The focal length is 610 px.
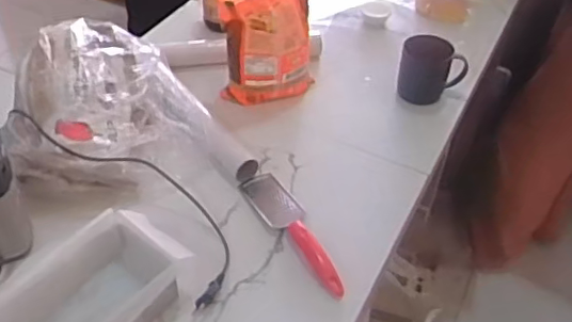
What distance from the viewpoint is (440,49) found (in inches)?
37.77

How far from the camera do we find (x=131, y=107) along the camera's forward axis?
87.8 centimetres

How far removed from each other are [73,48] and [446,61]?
0.570 metres

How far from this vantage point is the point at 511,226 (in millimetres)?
1635

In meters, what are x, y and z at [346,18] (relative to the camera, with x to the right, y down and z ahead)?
(0.120, -0.283, 1.203)

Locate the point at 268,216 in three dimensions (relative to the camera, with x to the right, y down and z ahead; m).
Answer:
(-0.024, 0.076, 0.824)

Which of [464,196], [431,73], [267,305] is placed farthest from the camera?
[464,196]

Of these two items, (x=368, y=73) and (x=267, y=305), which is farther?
(x=368, y=73)

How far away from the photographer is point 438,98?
99.6 cm

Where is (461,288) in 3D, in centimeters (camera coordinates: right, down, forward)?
(47.1, 34.2, 162.7)

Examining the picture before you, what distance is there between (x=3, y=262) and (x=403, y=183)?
56.9cm

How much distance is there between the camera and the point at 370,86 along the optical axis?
1.040 metres

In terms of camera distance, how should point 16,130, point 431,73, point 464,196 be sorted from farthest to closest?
point 464,196, point 431,73, point 16,130

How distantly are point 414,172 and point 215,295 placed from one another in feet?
1.206

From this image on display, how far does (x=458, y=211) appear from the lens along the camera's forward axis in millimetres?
1593

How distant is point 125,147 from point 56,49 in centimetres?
17.5

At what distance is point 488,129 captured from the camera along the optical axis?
147.4 centimetres

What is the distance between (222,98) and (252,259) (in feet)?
1.128

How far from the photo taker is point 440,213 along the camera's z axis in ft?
4.934

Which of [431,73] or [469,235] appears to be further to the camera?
[469,235]

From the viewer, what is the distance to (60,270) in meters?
0.720

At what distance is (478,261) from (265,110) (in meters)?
0.980

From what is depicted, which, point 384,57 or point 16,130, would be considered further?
point 384,57
